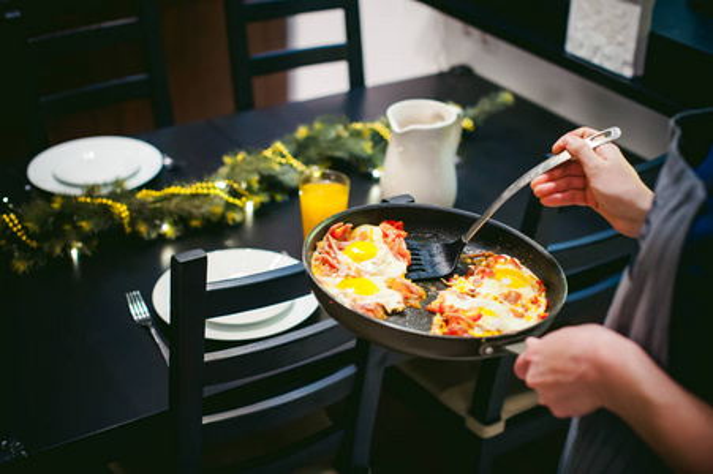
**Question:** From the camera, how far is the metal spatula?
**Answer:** 5 ft.

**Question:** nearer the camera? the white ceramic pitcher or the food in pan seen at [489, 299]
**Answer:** The food in pan.

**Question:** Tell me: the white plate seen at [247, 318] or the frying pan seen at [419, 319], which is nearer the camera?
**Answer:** The frying pan.

